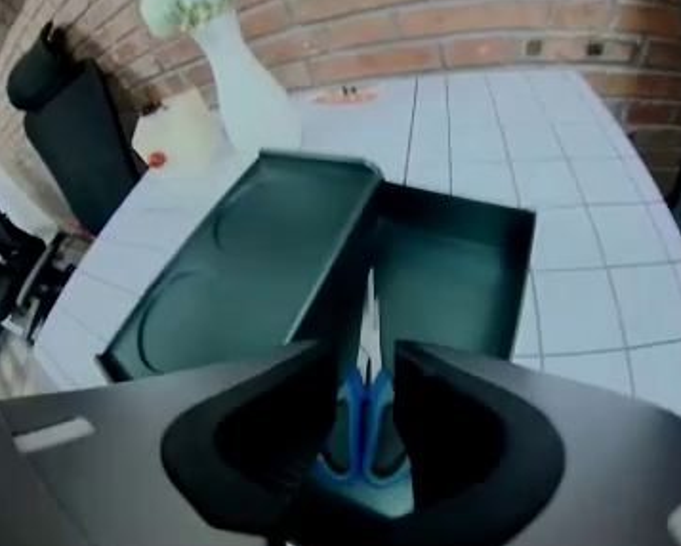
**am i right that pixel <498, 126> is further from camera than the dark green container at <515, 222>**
Yes.

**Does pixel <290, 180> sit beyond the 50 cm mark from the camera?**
No.

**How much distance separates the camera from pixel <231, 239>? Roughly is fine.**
About 22 cm.

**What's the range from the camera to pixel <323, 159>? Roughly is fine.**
About 23 cm.

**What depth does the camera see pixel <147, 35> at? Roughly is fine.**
About 43 cm.

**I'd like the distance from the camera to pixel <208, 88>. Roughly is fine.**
About 54 cm.

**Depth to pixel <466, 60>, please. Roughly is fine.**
About 36 cm.

